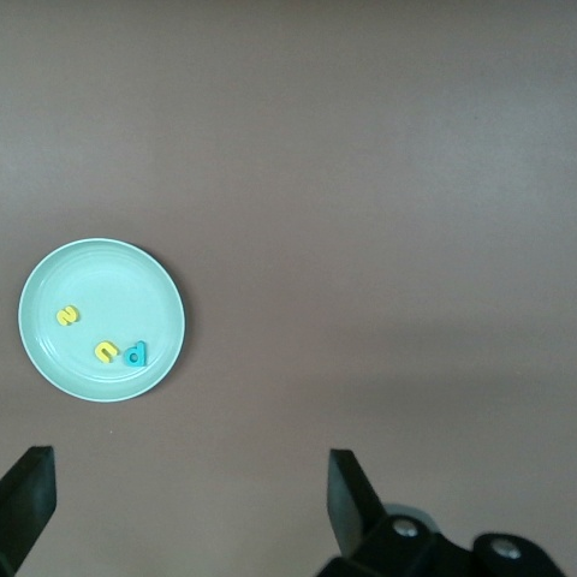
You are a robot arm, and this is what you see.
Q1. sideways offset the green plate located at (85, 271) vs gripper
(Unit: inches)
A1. 6.1 inches left.

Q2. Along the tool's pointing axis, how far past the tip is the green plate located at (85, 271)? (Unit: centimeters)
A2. 40.8 centimeters along the approach axis.

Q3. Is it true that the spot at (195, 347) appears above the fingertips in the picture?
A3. Yes.

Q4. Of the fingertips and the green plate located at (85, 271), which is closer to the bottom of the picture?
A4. The fingertips are closer to the bottom edge than the green plate located at (85, 271).

